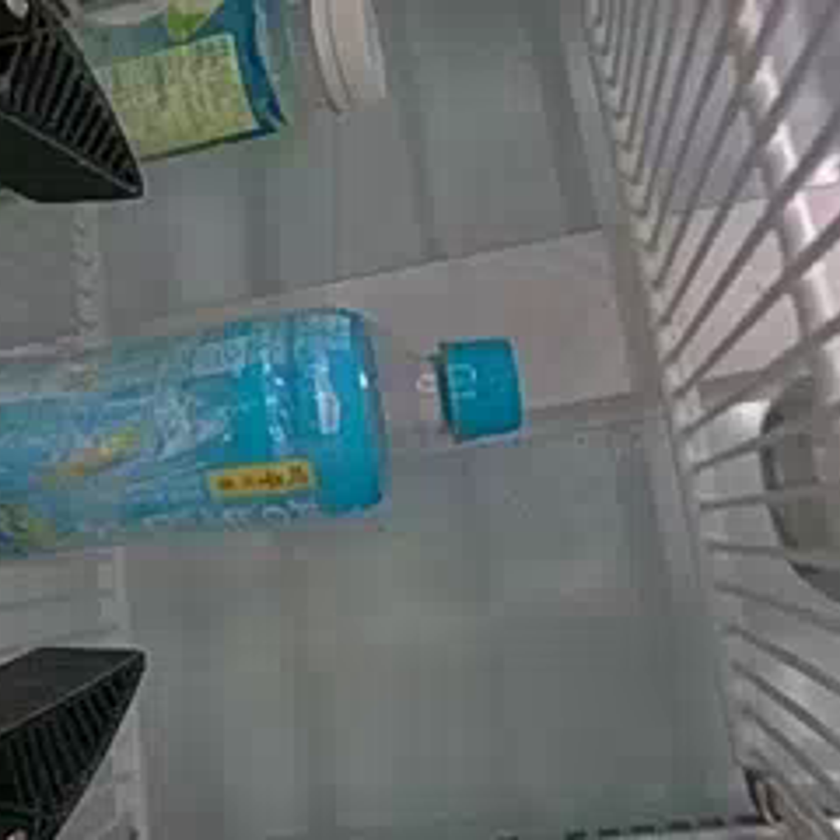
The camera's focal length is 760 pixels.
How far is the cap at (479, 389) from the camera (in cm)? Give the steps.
Actual span ≈ 2.8 cm
Edge pixels: (474, 340), (485, 434)
Apparent span = √((485 - 474)² + (434 - 340)²) = 95 px
Distance from the camera = focal length · actual span / apparent span = 760 · 2.8 / 95 = 22.4 cm
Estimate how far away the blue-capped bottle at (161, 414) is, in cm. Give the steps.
Actual span ≈ 5.5 cm
Edge pixels: (150, 341), (179, 528)
Apparent span = √((179 - 150)² + (528 - 341)²) = 189 px
Distance from the camera = focal length · actual span / apparent span = 760 · 5.5 / 189 = 22.1 cm
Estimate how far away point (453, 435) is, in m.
0.23
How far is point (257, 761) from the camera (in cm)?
37.7
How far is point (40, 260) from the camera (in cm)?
41.0
